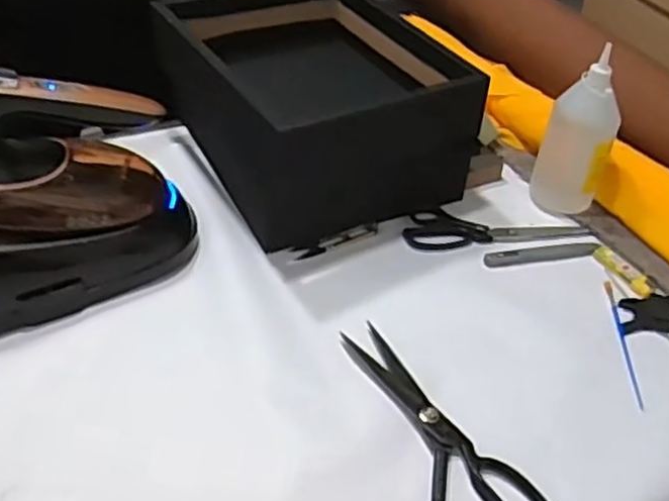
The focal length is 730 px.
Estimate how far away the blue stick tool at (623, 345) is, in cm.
71.5
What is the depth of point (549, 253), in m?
0.797
